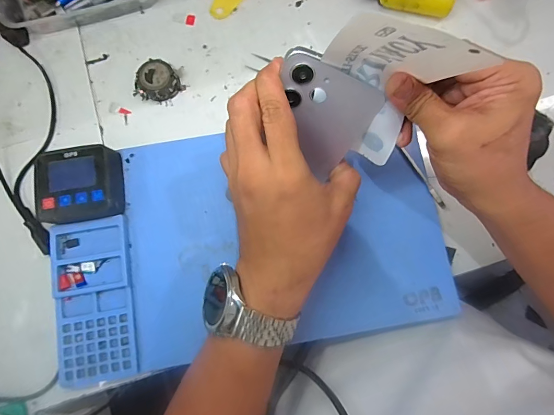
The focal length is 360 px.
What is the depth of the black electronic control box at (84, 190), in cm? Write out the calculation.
Edge pixels: (34, 184), (124, 184)
Real span ≈ 8.9 cm
Apparent span = 124 - 34 = 90 px
Distance = focal length × real span / apparent span = 360 × 8.9 / 90 = 35.6 cm
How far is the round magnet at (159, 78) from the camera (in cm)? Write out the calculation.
Edge pixels: (134, 85), (184, 85)
Real span ≈ 5.4 cm
Apparent span = 184 - 134 = 50 px
Distance = focal length × real span / apparent span = 360 × 5.4 / 50 = 38.9 cm
